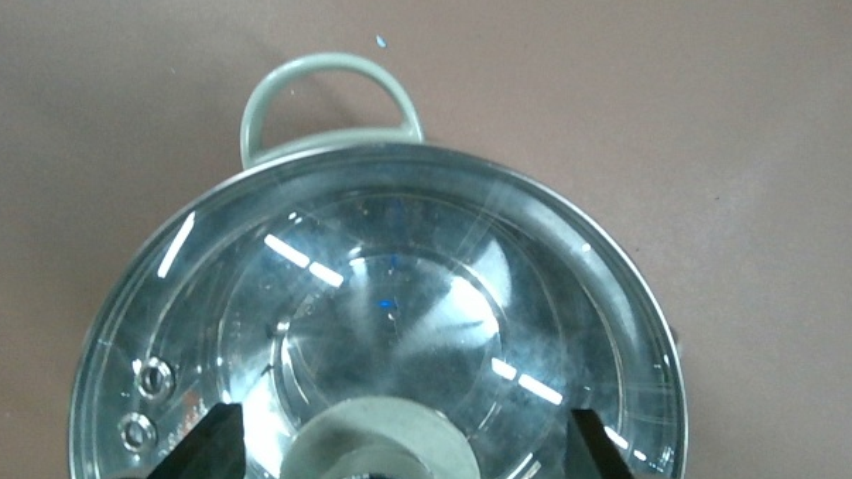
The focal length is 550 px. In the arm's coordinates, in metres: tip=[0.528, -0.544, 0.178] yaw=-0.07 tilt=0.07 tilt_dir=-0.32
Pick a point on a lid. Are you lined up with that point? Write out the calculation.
Lid: pixel (413, 273)
Where the gripper would land: (404, 312)
Gap right in the image ~ 0.005 m
Gap up in the image ~ 0.023 m
Image right, in the arm's axes = (cos(yaw), sin(yaw)) = (cos(-0.07), sin(-0.07)) = (0.998, -0.070)
Image up, in the arm's axes = (-sin(yaw), cos(yaw)) = (0.070, 0.998)
Move = gap right * image right + gap up * image up = 0.005 * (0.998, -0.070) + 0.023 * (0.070, 0.998) = (0.007, 0.023) m
Goal = tip + move = (0.528, -0.544) + (0.007, 0.023) = (0.535, -0.521) m
Distance to move = sqrt(0.007**2 + 0.023**2) = 0.024 m
Lined up (within 0.02 m)? 0.024 >= 0.02, so no
